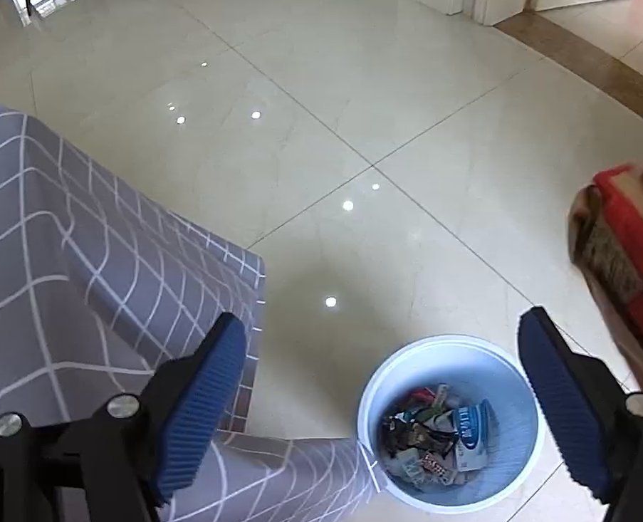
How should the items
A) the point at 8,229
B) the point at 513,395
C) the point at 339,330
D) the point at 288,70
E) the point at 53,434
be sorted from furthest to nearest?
the point at 288,70 > the point at 339,330 > the point at 513,395 > the point at 8,229 > the point at 53,434

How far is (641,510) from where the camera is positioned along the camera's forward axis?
0.046 meters

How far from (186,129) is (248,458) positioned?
118.2 centimetres

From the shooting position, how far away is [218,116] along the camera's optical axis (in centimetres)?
123.1

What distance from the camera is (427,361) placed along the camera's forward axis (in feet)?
2.037

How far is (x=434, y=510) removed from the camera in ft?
1.525

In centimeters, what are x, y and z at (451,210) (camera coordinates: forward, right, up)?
(98.0, 29.9, 11.4)

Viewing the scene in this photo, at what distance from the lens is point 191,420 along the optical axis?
0.086m

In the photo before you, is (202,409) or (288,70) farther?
(288,70)

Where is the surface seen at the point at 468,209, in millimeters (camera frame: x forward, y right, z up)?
(974, 341, 117)

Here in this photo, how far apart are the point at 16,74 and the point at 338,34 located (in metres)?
1.588

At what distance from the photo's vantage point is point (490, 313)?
0.844 metres

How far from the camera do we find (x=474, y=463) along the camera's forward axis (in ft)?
2.155

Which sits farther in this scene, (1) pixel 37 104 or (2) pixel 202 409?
(1) pixel 37 104

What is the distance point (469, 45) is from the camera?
51.71 inches

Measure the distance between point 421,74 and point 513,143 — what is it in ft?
1.250

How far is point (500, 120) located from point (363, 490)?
3.460 feet

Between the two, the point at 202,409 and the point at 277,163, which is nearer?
the point at 202,409

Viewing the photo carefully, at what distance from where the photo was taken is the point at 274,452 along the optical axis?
227mm

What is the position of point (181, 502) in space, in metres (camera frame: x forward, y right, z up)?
(0.150, -0.058, -0.097)

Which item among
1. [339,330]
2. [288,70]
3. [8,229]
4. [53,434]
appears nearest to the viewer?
[53,434]

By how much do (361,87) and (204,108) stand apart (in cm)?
48.5

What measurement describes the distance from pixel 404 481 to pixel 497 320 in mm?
373
